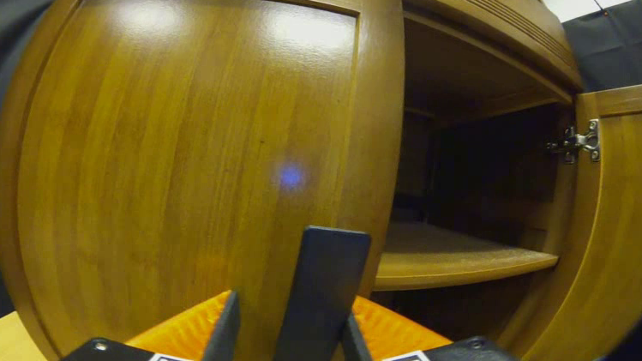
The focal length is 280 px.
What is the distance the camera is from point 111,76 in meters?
0.127

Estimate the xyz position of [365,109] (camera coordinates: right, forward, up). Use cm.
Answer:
(2.7, 15.7, 4.7)

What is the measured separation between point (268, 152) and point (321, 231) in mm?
59

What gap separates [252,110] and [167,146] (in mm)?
55

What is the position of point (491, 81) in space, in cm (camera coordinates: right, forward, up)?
(21.5, 27.1, 13.0)

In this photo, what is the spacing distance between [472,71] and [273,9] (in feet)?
0.792

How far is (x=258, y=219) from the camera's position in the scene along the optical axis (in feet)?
0.485

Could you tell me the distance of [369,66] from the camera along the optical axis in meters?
0.157

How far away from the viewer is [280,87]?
0.493 feet

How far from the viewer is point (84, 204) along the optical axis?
0.122 meters

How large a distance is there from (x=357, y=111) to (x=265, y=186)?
7.3 centimetres

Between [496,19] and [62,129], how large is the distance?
15.12 inches

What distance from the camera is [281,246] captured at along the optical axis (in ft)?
0.491

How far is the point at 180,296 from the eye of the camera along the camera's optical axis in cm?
13.7

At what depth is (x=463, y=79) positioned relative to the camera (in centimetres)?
29.6

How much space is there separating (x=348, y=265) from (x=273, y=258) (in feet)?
0.151

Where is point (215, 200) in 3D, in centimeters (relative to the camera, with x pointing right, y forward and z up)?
(-5.8, 14.3, -1.3)

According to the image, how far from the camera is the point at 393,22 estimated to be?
16.2cm
